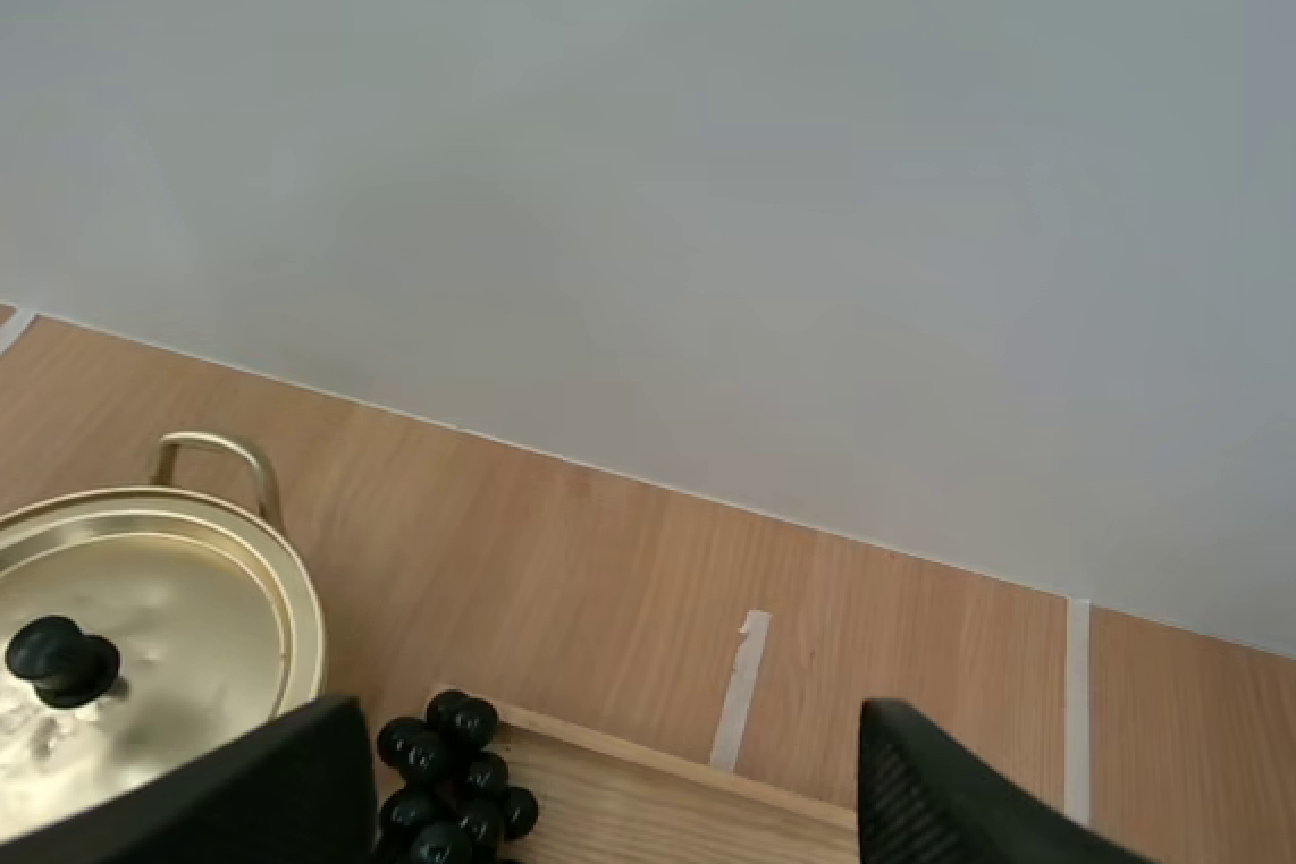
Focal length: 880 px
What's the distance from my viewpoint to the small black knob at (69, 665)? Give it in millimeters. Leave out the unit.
296
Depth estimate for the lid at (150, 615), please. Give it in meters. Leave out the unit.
0.335
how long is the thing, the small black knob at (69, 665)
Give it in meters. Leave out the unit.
0.034
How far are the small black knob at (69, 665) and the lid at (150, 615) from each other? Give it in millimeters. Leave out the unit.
40
